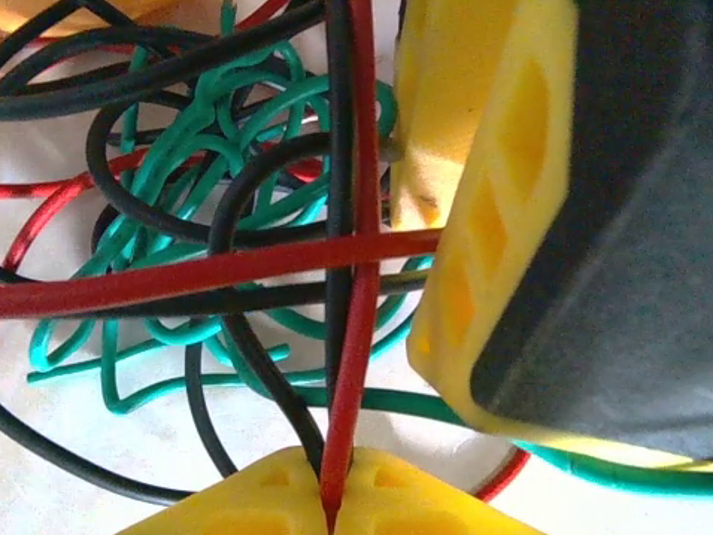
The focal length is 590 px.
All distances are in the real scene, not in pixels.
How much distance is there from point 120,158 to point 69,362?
0.152ft

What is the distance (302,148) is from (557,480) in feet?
0.351

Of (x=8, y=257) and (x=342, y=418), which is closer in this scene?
(x=342, y=418)

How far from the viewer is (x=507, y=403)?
2.14 inches

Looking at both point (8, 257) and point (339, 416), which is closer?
point (339, 416)

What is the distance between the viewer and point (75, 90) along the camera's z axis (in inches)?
3.13

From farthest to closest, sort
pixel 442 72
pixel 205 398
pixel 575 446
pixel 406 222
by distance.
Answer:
pixel 205 398, pixel 406 222, pixel 442 72, pixel 575 446

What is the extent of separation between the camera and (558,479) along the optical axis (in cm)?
14.1

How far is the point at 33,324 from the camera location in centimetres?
12.5

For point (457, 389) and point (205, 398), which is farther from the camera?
point (205, 398)

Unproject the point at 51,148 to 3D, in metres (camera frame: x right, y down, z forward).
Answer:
(-0.073, -0.029, 0.136)

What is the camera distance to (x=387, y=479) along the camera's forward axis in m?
0.082

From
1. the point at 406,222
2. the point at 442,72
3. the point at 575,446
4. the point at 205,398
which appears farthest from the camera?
the point at 205,398

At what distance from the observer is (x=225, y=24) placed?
143 mm

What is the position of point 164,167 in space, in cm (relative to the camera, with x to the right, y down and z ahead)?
(-3.9, -2.0, 11.6)

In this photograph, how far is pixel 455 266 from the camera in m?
0.062

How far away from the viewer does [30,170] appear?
134 millimetres

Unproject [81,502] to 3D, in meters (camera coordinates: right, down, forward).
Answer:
(-0.057, 0.049, 0.118)

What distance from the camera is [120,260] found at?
116 millimetres

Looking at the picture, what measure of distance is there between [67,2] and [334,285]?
90 millimetres

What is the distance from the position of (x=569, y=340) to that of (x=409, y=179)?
0.058m

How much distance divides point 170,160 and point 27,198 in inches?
1.67
